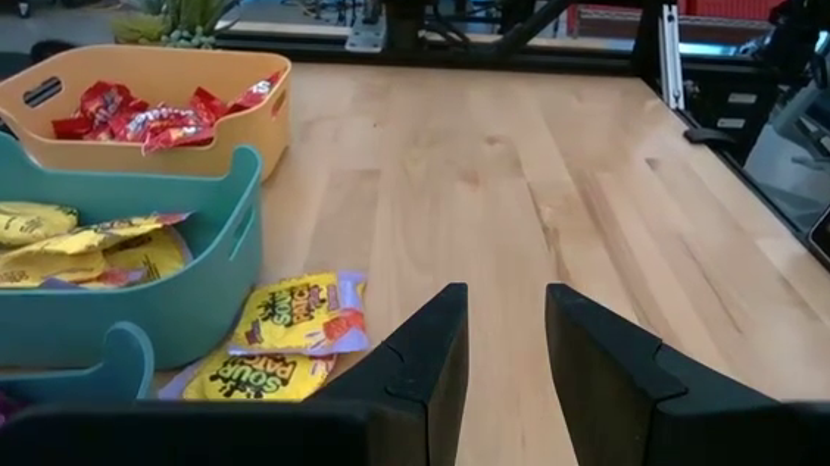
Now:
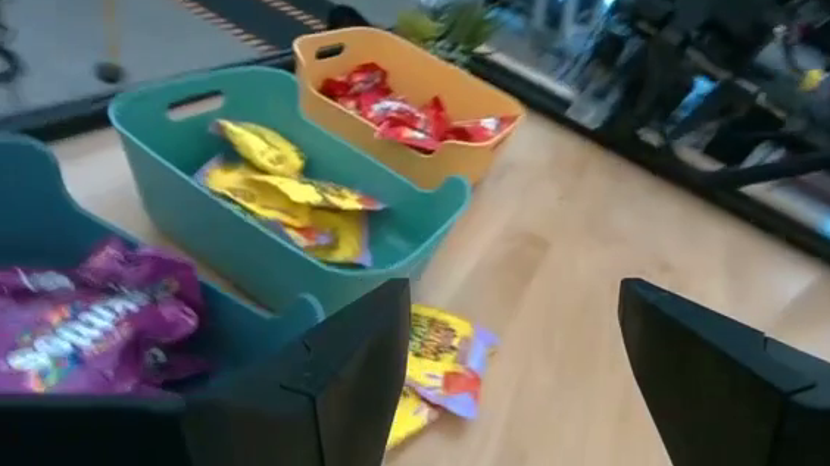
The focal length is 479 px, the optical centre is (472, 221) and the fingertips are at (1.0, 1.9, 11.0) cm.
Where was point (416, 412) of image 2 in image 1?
[313, 371]
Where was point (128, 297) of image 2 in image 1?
out of view
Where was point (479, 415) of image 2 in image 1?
[371, 341]
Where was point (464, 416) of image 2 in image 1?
[357, 350]
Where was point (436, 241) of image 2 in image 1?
[244, 218]
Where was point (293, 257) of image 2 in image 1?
[84, 300]
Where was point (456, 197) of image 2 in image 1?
[249, 166]
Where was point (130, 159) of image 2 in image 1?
out of view
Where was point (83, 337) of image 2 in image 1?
out of view
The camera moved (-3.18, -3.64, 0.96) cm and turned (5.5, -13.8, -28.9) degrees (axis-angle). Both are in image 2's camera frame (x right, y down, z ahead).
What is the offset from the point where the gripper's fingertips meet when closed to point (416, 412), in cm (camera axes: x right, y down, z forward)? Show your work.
Match in image 1: (313, 371)
Lens distortion: small
Without the rotation = (313, 371) rotated by (-5.5, 13.8, 28.9) degrees = (366, 344)
Disparity in y = 344 − 412 = -68 px
Pixels from centre = 344 − 221 = 123 px
Depth = (focal length × move down − pixels from centre × move ahead) / disparity = (479 × (-3.64) − 123 × 0.96) / (-68) = (-1743.56 − 118.08) / (-68) = -1861.64 / (-68) = 27.4 cm
Right of the camera = (x − centre x) × depth / focal length = (416 − 472) × 27.4 / 479 = -3.2 cm
Down from the camera = (y − centre y) × depth / focal length = (412 − 221) × 27.4 / 479 = 10.9 cm
Offset = (right, down, depth) − fingertips = (-3.2, 10.9, 27.4) − (1.0, 1.9, 11.0) = (-4.2, 9.0, 16.4) cm
Between the fingers? no
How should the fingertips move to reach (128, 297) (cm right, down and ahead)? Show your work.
Match in image 1: out of view, so can't triangulate
Depth ≈ 21.4 cm
Right of the camera ≈ -15.5 cm
Down from the camera ≈ 3.5 cm
Offset = (right, down, depth) − fingertips = (-15.5, 3.5, 21.4) − (1.0, 1.9, 11.0) = (-16.5, 1.6, 10.4) cm
Between the fingers? no
